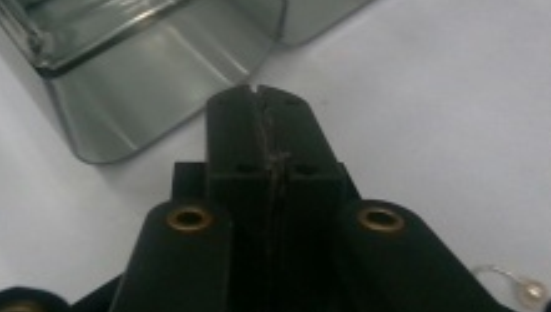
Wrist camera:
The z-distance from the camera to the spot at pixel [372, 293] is 6.4 cm.
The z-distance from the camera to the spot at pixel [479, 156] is 14.7 cm.
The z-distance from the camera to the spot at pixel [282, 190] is 7.8 cm.
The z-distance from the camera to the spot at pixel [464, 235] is 13.5 cm.
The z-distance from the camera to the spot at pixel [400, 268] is 6.6 cm.
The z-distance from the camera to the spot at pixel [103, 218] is 12.4 cm.
